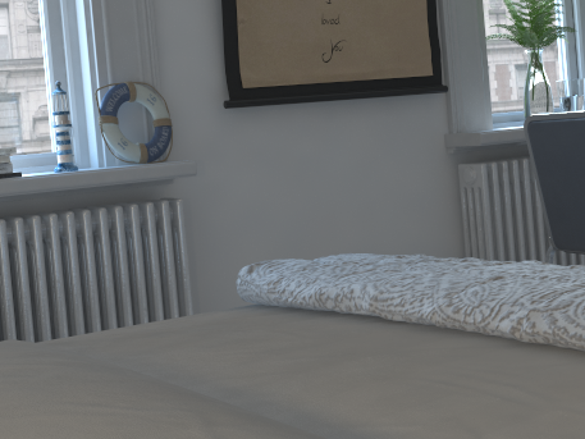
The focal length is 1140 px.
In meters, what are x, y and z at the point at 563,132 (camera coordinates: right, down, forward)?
(0.68, -0.22, 2.80)

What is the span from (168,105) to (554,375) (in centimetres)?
224

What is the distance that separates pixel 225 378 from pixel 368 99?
2348mm

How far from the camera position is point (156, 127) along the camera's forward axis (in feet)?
10.2

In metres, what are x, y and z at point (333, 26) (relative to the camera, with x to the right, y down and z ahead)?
(0.12, -0.58, 3.40)

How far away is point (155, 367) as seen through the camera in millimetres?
1356

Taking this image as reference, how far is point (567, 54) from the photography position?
13.3 feet

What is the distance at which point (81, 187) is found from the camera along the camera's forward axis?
2.88 meters

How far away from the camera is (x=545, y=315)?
1.19 metres

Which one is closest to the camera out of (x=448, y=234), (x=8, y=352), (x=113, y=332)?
(x=8, y=352)

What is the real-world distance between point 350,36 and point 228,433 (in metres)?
2.71

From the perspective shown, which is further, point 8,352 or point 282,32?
point 282,32

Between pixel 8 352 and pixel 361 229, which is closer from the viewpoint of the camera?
pixel 8 352

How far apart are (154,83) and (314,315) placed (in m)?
1.66

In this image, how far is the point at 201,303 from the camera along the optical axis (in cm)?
325

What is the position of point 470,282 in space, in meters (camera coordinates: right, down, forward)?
(0.22, 0.08, 1.39)

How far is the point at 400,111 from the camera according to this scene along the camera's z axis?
11.7 feet

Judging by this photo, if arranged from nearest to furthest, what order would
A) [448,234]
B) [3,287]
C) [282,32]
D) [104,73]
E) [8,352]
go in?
[8,352] → [3,287] → [104,73] → [282,32] → [448,234]

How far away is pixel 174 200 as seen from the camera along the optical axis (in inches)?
120

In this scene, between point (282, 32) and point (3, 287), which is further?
point (282, 32)

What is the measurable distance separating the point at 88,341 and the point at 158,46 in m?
1.68

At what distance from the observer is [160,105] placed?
312 centimetres

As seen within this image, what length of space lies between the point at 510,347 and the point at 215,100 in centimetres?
214
